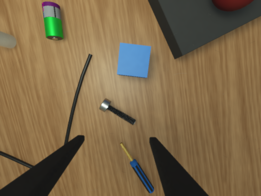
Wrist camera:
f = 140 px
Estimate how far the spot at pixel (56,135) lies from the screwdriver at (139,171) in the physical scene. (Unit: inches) 6.7 inches
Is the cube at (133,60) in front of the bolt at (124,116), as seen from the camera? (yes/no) yes
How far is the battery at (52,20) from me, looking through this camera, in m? 0.220 meters
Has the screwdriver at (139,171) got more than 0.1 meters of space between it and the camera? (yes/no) yes
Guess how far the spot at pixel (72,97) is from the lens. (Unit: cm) 26.1 centimeters
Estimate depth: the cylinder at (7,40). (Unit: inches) 9.0 inches
